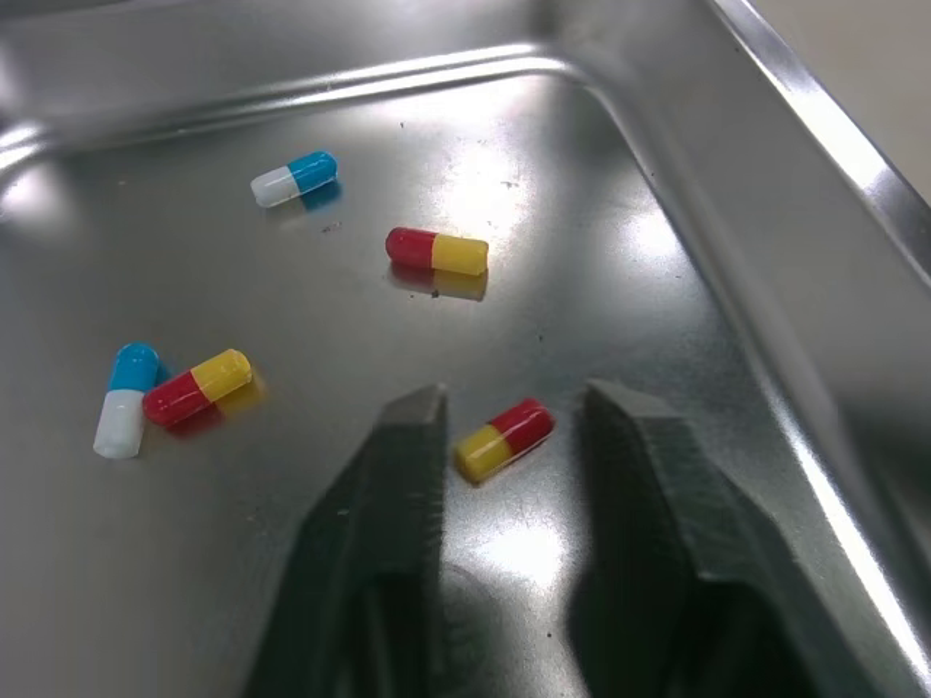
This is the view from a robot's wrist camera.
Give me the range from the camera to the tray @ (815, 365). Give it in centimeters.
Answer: About 9.7 centimeters.
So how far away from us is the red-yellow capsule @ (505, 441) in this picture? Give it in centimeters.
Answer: About 9.7 centimeters.
